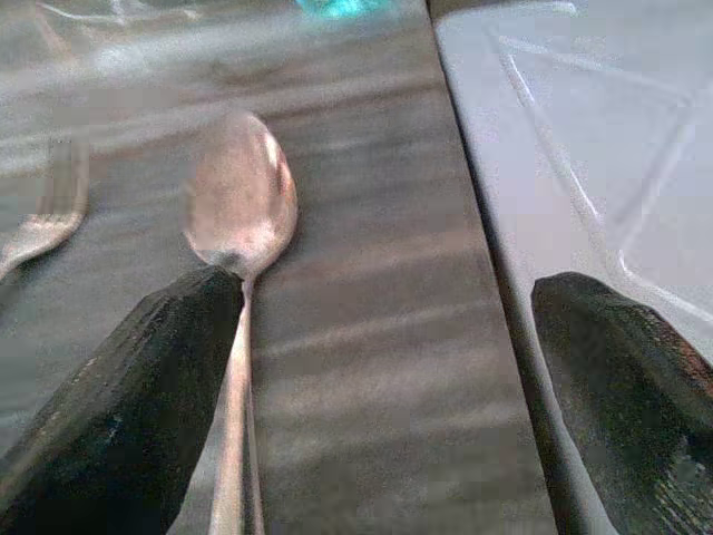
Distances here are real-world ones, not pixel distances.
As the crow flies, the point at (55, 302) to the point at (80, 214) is 1.8 in.
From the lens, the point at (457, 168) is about 6.6 in away.
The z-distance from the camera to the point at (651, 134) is 6.6 in.
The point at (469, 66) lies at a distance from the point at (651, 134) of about 3.6 in.
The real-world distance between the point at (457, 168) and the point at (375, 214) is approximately 1.5 in.
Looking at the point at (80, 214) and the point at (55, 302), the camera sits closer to the point at (55, 302).
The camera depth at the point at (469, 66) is 8.7 in.
